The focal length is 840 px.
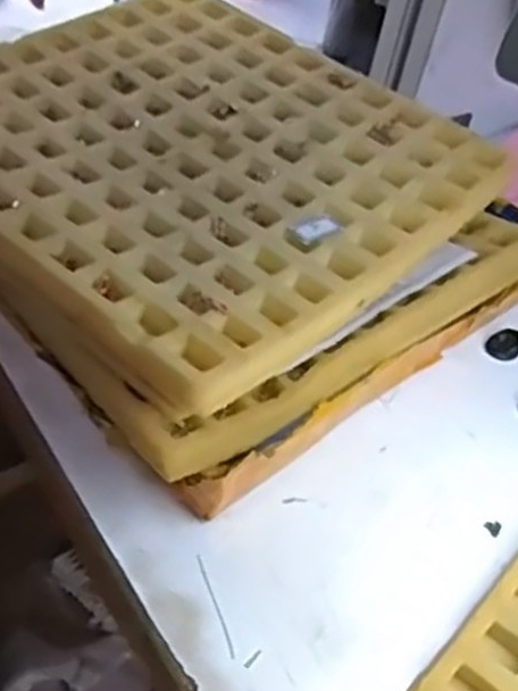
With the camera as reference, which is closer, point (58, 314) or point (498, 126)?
point (58, 314)

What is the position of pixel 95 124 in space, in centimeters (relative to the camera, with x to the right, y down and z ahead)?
(-8.6, -11.5, 44.8)

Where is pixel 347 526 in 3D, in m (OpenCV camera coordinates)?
(0.041, 0.085, 0.388)

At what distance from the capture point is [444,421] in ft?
1.446

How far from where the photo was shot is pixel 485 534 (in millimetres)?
393

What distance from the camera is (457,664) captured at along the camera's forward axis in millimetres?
332

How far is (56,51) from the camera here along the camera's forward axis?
1.597ft

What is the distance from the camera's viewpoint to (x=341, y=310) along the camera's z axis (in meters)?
0.382

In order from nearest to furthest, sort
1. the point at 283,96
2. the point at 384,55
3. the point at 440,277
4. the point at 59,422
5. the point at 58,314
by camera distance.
the point at 58,314 → the point at 59,422 → the point at 440,277 → the point at 283,96 → the point at 384,55

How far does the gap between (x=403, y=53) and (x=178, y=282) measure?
0.900 ft

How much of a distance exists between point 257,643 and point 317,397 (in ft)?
0.371

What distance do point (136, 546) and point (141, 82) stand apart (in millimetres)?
265

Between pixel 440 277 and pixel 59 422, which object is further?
pixel 440 277

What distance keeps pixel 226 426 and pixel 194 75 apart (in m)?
0.237

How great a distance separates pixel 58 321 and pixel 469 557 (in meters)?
0.214

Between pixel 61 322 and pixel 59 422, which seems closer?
pixel 61 322

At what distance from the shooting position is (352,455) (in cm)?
41.5

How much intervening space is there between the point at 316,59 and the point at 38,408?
27.2 centimetres

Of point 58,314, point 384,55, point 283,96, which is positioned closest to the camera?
point 58,314

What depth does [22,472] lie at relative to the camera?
467 millimetres

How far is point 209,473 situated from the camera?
348mm

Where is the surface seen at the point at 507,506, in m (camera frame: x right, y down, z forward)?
(0.120, 0.079, 0.407)

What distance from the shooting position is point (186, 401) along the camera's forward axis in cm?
32.1
